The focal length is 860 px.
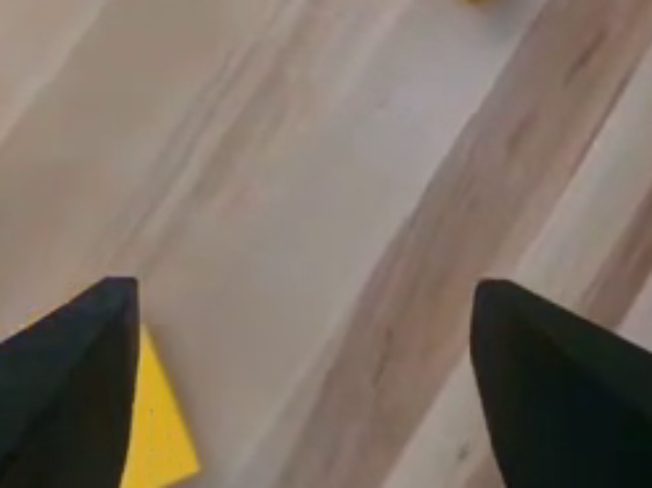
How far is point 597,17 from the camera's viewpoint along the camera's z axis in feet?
1.10

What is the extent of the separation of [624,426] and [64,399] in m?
0.05

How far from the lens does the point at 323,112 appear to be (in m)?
0.31

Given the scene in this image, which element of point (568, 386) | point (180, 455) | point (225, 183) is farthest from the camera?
point (225, 183)

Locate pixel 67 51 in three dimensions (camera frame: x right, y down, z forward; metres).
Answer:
(-0.093, -0.069, 0.297)

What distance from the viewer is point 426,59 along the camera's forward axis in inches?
12.69

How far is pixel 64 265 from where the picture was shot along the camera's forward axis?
29.3 centimetres

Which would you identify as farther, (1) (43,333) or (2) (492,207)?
(2) (492,207)

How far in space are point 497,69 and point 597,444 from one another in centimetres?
26.3

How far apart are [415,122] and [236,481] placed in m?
0.14

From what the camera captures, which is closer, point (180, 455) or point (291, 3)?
point (180, 455)

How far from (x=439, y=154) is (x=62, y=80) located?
141mm

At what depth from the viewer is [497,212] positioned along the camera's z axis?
324mm

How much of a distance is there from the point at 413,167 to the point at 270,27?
74mm

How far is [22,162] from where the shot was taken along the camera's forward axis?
0.958 ft

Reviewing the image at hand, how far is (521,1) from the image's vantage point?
1.086ft

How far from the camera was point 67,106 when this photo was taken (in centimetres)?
29.6

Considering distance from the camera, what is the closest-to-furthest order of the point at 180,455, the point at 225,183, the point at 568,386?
the point at 568,386 < the point at 180,455 < the point at 225,183

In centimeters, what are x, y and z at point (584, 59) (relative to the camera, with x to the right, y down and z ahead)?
(9.9, -7.2, 33.5)

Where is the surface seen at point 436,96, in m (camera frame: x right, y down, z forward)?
(0.041, -0.056, 0.322)

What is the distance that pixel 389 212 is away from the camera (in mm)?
316

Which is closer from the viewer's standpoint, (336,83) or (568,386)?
(568,386)

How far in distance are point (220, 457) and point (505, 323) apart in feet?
0.72
